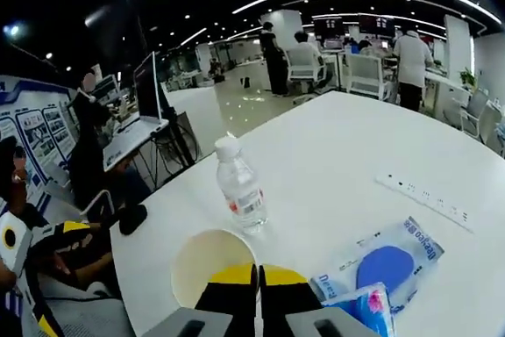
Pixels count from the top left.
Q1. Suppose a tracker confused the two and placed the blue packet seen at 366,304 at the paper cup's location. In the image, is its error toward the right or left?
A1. left

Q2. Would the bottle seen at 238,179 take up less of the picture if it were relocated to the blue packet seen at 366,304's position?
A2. no

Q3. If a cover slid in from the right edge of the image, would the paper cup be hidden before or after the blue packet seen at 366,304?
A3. after

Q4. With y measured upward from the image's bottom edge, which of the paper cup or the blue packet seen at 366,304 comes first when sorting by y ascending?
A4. the blue packet

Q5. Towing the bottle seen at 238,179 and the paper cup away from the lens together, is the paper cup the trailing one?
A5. yes

